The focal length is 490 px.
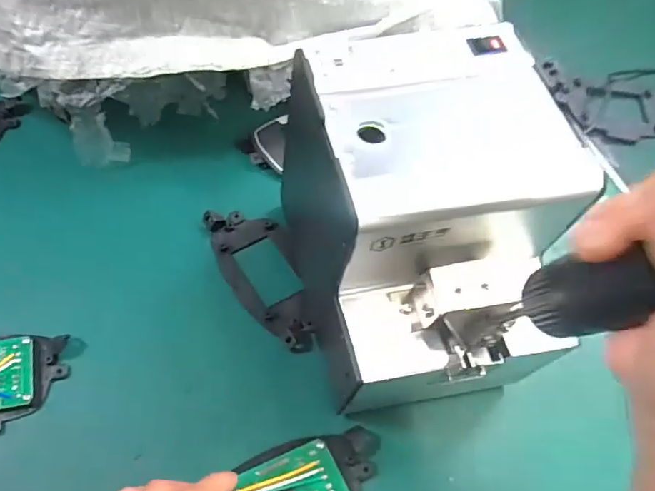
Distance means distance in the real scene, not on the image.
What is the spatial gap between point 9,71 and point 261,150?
0.670ft

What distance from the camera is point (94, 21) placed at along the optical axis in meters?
0.351

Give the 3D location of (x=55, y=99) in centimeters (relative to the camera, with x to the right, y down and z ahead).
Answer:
(-20.9, -11.1, 36.3)

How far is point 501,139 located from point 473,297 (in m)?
0.081

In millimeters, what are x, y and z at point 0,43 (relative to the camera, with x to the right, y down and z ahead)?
(-253, -156, 365)

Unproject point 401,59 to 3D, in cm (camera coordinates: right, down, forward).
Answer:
(3.7, -9.9, 29.3)

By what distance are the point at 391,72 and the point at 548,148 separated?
88mm

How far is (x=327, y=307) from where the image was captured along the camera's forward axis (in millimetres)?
357

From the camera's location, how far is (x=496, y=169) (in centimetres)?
27.0

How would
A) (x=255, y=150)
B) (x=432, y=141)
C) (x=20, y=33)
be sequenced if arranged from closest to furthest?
(x=432, y=141), (x=20, y=33), (x=255, y=150)

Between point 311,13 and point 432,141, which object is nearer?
point 432,141

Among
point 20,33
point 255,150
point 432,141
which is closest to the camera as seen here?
point 432,141

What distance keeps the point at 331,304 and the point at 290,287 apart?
0.036 m

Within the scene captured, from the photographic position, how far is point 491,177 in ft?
0.877

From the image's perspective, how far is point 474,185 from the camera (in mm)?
265

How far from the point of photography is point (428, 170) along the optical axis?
26.3 cm

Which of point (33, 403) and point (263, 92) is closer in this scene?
point (33, 403)

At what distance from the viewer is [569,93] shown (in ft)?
1.676

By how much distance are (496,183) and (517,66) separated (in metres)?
0.075

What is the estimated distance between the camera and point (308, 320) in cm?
35.3

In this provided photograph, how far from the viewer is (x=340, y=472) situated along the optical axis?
30.0 centimetres

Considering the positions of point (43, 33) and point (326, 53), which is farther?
point (43, 33)

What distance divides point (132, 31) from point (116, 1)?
21mm
